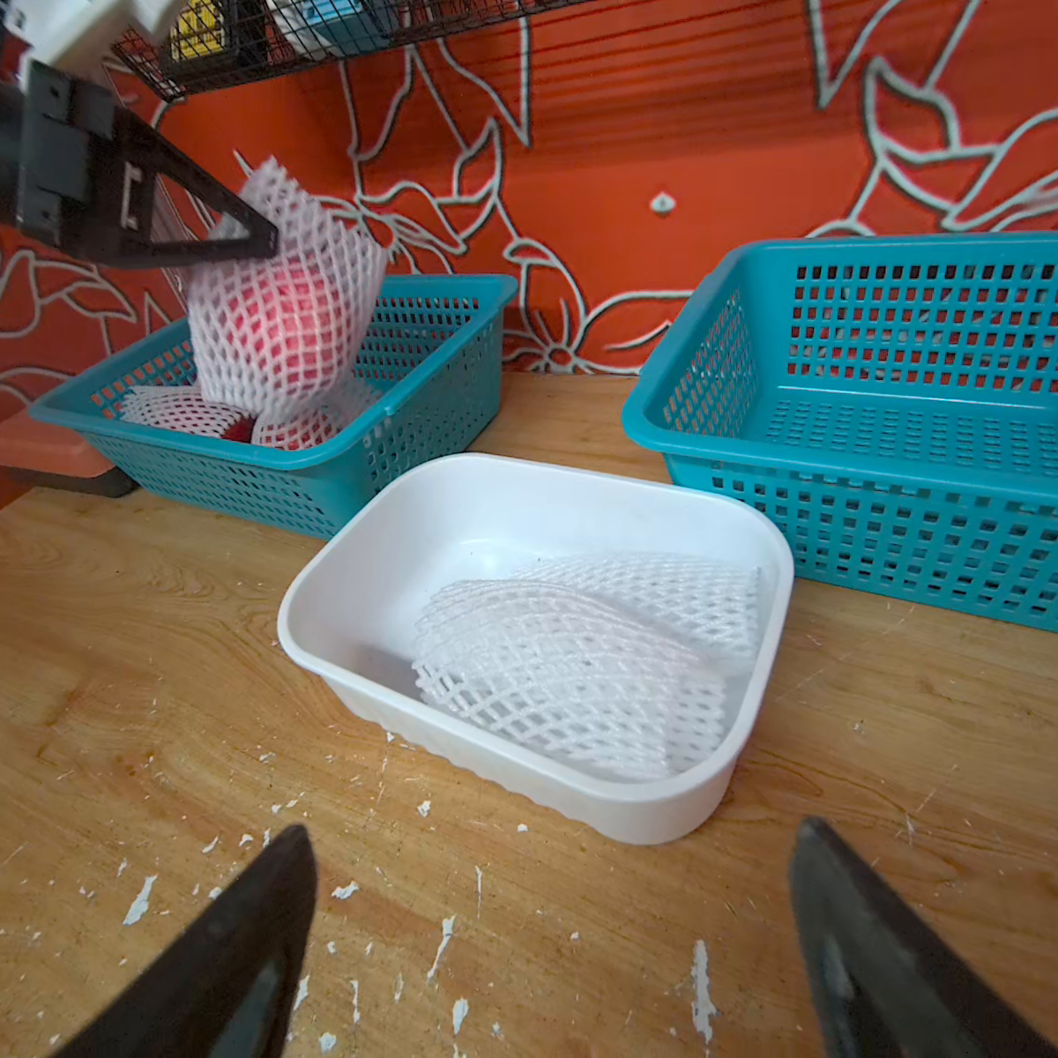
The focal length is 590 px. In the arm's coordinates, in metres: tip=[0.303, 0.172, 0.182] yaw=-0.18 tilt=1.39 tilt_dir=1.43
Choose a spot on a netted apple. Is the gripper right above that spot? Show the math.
Netted apple: pixel (276, 322)
Spot straight below the gripper: below the picture
Offset right in the picture ~ -0.173 m
Offset up in the picture ~ 0.299 m
Picture right, in the arm's axes = (cos(yaw), sin(yaw)) = (cos(-0.18), sin(-0.18)) = (0.984, -0.179)
Picture up, in the arm's axes = (-sin(yaw), cos(yaw)) = (0.179, 0.984)
Move = offset right * picture right + offset up * picture up = -0.173 * (0.984, -0.179) + 0.299 * (0.179, 0.984) = (-0.117, 0.325) m
New position = tip + move = (0.303, 0.172) + (-0.117, 0.325) = (0.186, 0.497) m
Distance to move = sqrt((-0.117)**2 + 0.325**2) = 0.345 m
Lined up (within 0.02 m)? 0.345 >= 0.02, so no
